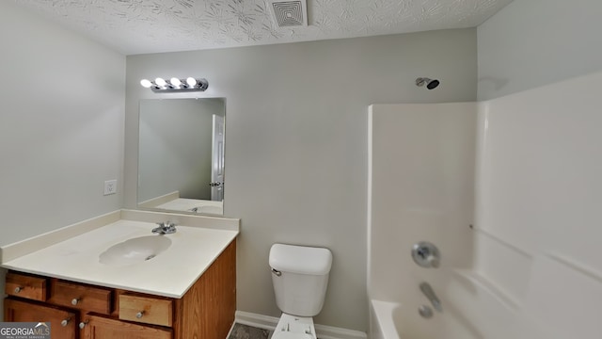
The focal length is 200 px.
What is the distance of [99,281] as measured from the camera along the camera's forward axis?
982 mm

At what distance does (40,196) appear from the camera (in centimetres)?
124

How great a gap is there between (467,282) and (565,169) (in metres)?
0.84

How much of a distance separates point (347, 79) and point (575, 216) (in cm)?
132

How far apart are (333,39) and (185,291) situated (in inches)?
71.3

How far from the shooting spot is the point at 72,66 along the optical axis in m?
1.37

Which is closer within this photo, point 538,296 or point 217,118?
point 538,296

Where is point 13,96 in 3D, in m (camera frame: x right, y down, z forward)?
(-1.63, -0.41, 1.11)

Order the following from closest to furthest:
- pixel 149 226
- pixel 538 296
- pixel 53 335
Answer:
pixel 538 296 → pixel 53 335 → pixel 149 226

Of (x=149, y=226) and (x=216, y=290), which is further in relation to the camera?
(x=149, y=226)

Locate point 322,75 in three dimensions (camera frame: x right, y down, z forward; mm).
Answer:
(159, -704, 1472)

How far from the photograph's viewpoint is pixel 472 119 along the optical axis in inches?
49.3

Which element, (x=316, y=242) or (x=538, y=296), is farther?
(x=316, y=242)

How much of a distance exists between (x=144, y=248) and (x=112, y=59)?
1555 mm

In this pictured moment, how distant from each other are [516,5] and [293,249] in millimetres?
1989

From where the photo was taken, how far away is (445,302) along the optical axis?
4.19 feet

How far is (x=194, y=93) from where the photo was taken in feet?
5.39

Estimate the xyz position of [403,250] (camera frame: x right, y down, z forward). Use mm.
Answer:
(697, 551, 1324)

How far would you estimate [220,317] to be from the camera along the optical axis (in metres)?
1.38

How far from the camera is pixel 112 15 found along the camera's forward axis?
1.22 m

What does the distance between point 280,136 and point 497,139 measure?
137 centimetres

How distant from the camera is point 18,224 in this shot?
1153 mm

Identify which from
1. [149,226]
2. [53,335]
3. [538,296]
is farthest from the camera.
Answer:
[149,226]
